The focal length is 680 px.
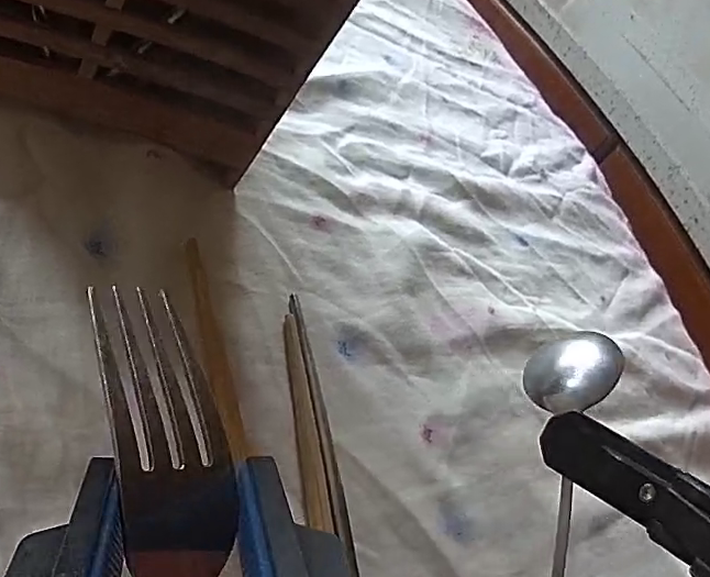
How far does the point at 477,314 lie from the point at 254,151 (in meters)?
0.13

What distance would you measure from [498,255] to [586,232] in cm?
12.9

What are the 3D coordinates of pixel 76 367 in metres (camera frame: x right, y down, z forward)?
(-0.077, 0.022, 0.177)

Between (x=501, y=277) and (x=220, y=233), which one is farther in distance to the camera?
(x=501, y=277)

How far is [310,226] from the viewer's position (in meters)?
0.28

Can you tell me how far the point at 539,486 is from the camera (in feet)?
0.88

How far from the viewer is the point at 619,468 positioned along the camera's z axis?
182mm

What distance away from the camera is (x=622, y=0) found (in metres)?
0.92

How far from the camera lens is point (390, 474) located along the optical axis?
0.22 m

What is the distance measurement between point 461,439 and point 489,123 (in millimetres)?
282

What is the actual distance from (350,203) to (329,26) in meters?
0.10

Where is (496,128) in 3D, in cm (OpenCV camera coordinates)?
(10.5, -11.3, 47.5)

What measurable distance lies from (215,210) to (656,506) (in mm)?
183

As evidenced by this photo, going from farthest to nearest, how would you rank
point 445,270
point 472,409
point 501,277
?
1. point 501,277
2. point 445,270
3. point 472,409

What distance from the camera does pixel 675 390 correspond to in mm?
390

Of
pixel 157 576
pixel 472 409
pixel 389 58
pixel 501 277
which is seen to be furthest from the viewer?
pixel 389 58

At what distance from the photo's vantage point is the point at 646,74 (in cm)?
79.7

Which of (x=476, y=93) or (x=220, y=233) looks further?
(x=476, y=93)

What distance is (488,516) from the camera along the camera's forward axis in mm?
240

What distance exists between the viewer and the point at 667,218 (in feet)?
1.84

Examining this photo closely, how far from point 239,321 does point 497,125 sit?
0.32m

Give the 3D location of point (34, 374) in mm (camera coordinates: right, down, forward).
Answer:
(-86, 23, 167)

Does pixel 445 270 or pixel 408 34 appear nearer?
pixel 445 270
